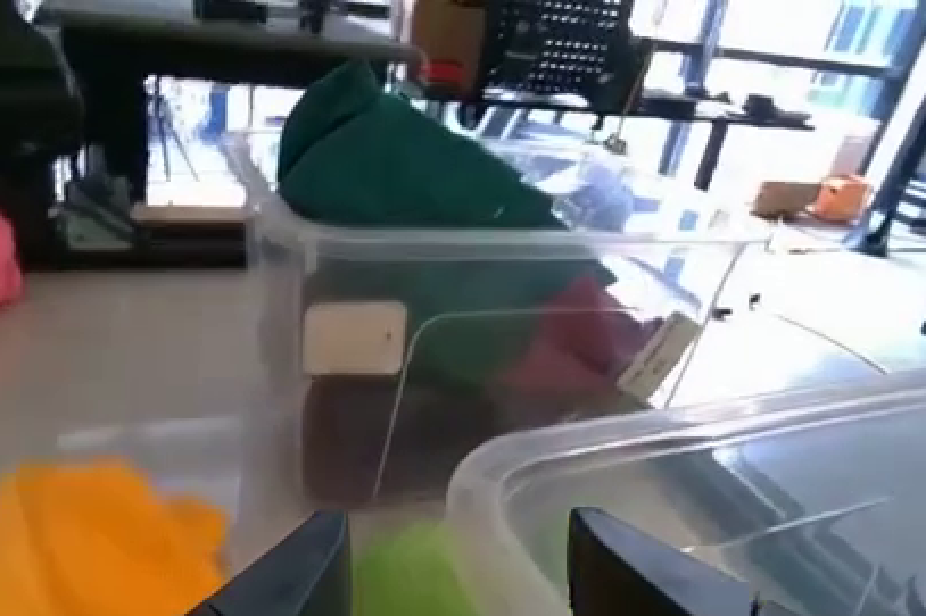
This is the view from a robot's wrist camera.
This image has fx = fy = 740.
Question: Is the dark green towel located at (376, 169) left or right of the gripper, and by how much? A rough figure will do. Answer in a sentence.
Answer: The TCP must translate sideways to align with the dark green towel located at (376, 169), by 18 mm to the left.

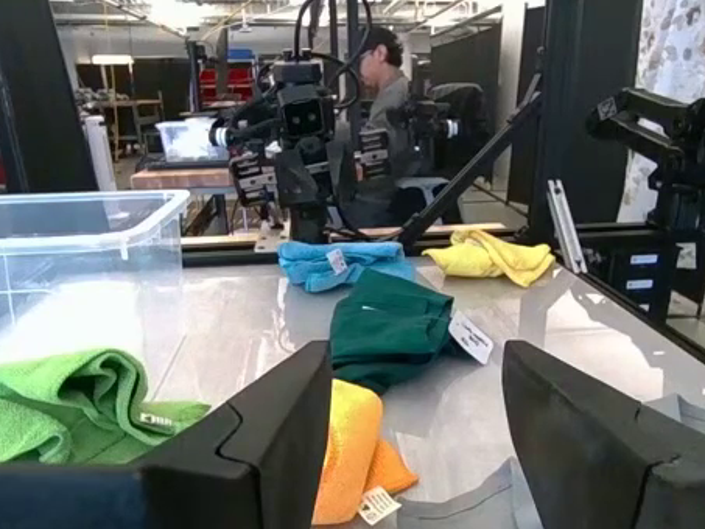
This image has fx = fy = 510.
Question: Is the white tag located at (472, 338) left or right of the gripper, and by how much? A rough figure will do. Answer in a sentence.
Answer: The TCP must translate sideways to align with the white tag located at (472, 338), by 80 mm to the right.

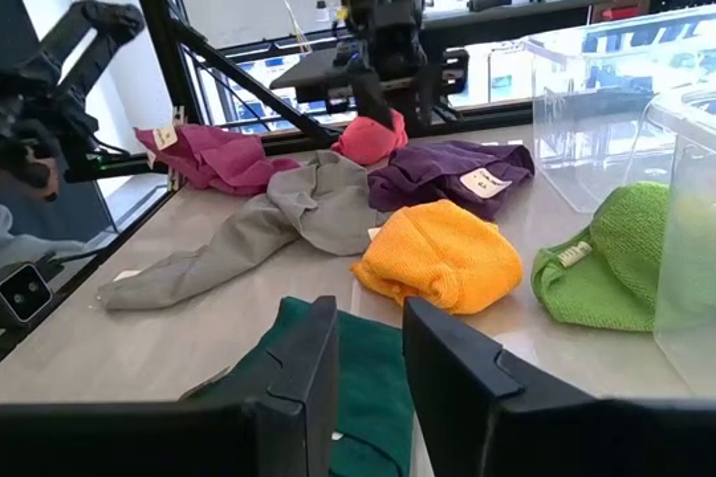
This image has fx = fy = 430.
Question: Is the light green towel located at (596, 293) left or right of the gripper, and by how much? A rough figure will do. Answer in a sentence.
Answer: The TCP must translate sideways to align with the light green towel located at (596, 293), by 170 mm to the right.

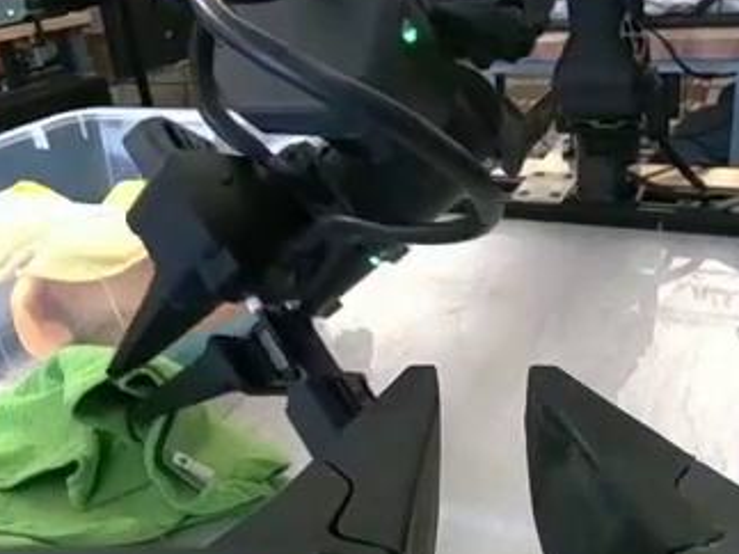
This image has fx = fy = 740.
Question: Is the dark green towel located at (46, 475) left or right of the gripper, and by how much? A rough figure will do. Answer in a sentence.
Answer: The TCP must translate sideways to align with the dark green towel located at (46, 475), by 213 mm to the left.

